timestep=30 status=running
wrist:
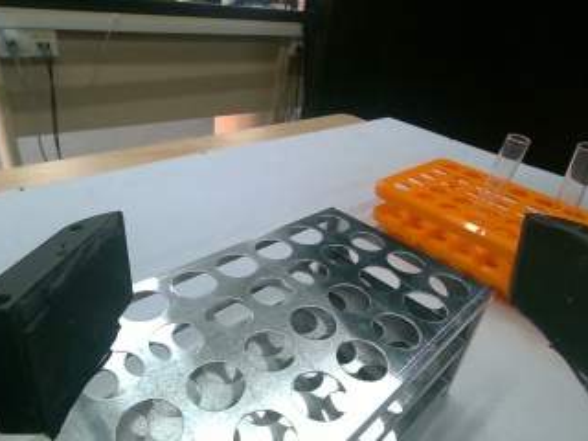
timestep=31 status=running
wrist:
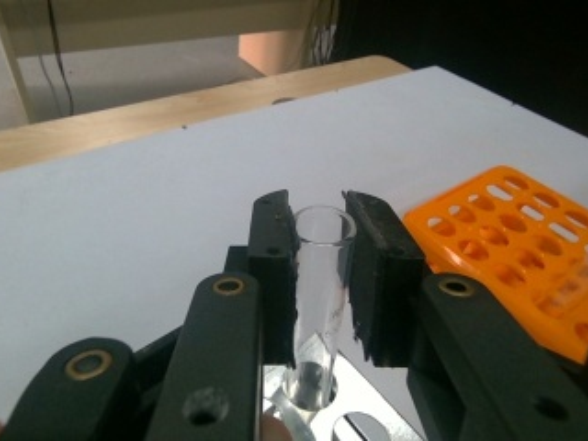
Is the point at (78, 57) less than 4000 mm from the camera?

yes

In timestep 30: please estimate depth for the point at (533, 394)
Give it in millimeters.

Around 235 mm.

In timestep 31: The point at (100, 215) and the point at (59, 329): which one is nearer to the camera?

the point at (59, 329)

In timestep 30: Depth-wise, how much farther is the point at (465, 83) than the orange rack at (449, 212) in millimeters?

My estimate is 919 mm.

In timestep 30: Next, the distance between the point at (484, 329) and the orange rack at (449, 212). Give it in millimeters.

approx 94 mm

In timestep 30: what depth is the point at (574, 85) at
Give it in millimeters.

Depth: 1026 mm.

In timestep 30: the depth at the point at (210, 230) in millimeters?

I'd estimate 343 mm.

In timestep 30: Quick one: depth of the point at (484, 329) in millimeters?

About 279 mm.

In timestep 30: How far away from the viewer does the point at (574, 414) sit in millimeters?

It's about 227 mm away.

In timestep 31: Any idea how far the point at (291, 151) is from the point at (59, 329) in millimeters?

Roughly 240 mm in a straight line.

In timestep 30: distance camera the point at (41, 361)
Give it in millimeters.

Roughly 61 mm from the viewpoint.

